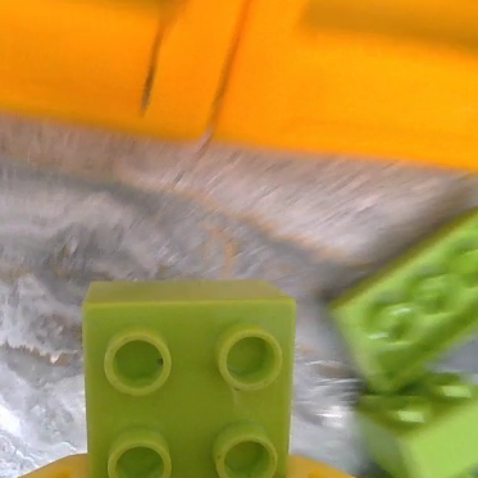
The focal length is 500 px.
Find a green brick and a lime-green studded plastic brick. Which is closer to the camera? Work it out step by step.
Green brick: pixel (436, 432), depth ≈ 13.9 cm
Lime-green studded plastic brick: pixel (189, 359), depth ≈ 7.4 cm
Compare the depths: 7.4 < 13.9
Closer to the camera: lime-green studded plastic brick
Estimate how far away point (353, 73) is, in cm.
11.2
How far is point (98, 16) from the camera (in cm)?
10.0
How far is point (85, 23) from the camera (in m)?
0.10
